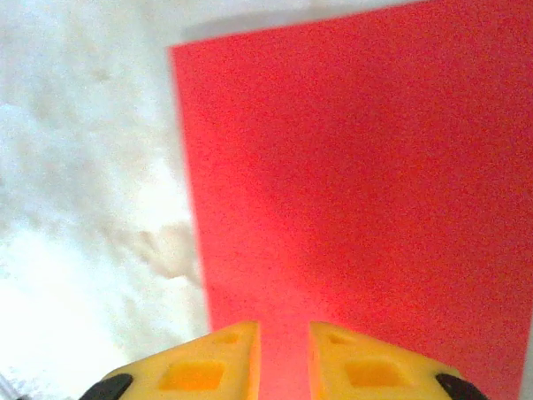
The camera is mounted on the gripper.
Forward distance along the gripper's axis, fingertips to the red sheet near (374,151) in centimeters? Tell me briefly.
Looks like 1.1 centimetres.
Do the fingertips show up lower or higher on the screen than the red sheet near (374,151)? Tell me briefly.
The fingertips are lower in the shot.
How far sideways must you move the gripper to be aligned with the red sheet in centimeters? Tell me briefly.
Should be 2.1 centimetres to the right.
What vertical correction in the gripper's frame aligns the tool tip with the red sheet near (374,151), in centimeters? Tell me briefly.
The gripper should go 4.8 centimetres up.
